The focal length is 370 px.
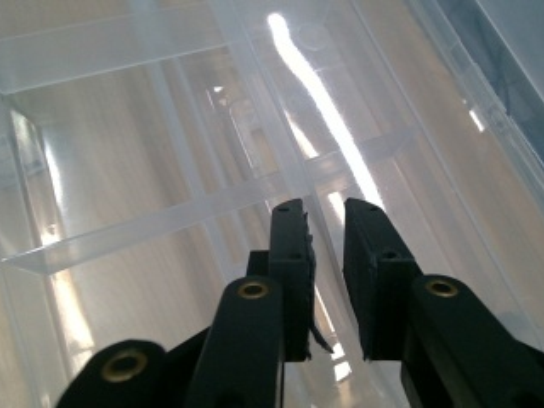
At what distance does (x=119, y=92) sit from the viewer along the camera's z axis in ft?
0.952

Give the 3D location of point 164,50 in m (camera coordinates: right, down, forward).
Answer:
(-0.087, -0.125, 0.303)

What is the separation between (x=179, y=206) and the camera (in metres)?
0.257

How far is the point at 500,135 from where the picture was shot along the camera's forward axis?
31.3cm

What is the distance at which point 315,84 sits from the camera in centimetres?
30.7

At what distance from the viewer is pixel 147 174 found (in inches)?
10.67

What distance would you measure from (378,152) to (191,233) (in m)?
0.158

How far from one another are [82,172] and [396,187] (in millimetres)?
232

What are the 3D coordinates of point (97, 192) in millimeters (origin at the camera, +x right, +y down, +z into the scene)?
(-121, -8, 263)

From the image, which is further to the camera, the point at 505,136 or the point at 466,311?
the point at 505,136

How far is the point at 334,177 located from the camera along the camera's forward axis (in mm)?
285

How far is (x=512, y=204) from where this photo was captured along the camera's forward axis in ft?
0.958

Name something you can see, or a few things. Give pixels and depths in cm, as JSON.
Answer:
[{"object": "box", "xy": [145, 170], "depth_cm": 27.2}]

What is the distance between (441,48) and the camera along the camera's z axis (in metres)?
0.336

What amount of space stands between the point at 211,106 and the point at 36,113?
0.125 m

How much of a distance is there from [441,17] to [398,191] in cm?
19.5

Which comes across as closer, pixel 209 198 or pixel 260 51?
pixel 209 198

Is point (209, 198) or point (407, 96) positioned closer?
point (209, 198)
